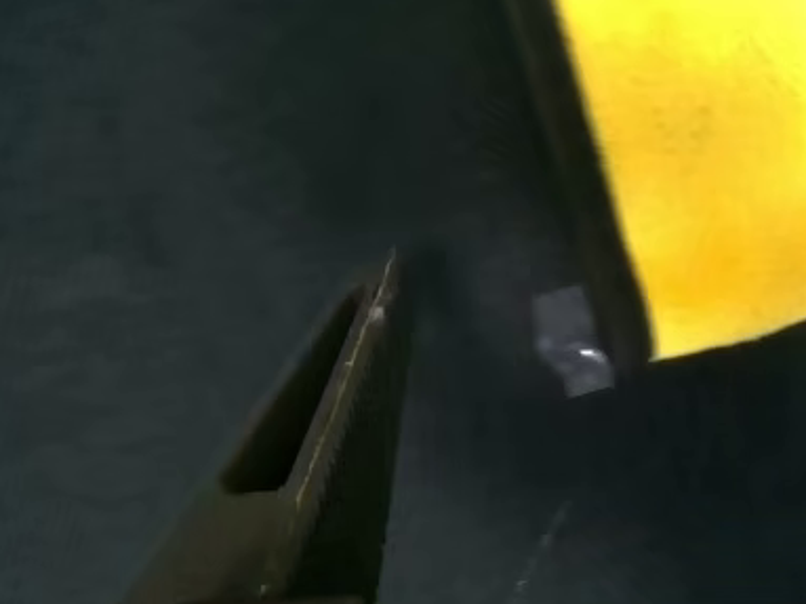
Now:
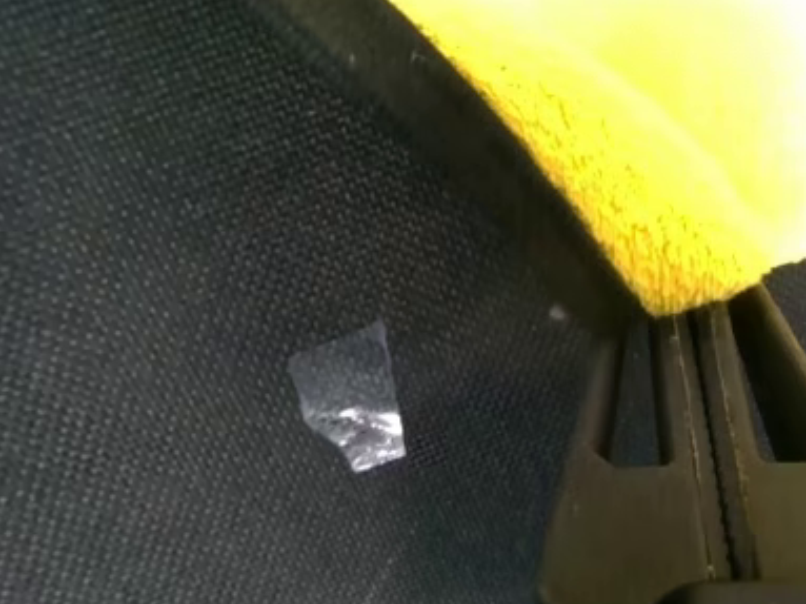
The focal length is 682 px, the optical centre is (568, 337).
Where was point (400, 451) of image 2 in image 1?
[608, 382]
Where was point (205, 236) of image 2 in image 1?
[493, 195]
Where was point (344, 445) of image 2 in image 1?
[566, 373]
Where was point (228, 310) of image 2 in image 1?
[499, 254]
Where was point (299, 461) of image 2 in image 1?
[529, 382]
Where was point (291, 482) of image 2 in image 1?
[520, 398]
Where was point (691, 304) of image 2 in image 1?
out of view
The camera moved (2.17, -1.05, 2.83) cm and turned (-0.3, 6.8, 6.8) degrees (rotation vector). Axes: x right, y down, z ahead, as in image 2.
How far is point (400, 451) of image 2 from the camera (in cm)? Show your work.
Same point in image 1: (608, 382)
Lens distortion: small
With the camera's turn undone = (608, 382) rotated by (0.3, -6.8, -6.8) degrees = (532, 378)
Disparity in x = 532 − 400 = 132 px
Pixels from centre = 532 − 568 = -36 px
Depth = (focal length × move right − pixels from centre × move ahead) / disparity = (682 × 2.17 − (-36) × 2.83) / 132 = (1479.94 − (-101.88)) / 132 = 1581.82 / 132 = 12.0 cm
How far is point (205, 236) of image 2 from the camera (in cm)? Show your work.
Same point in image 1: (493, 195)
Lens distortion: small
With the camera's turn undone = (493, 195) rotated by (0.3, -6.8, -6.8) degrees = (393, 203)
Disparity in x = 393 − 205 = 188 px
Pixels from centre = 393 − 568 = -175 px
Depth = (focal length × move right − pixels from centre × move ahead) / disparity = (682 × 2.17 − (-175) × 2.83) / 188 = (1479.94 − (-495.25)) / 188 = 1975.19 / 188 = 10.5 cm
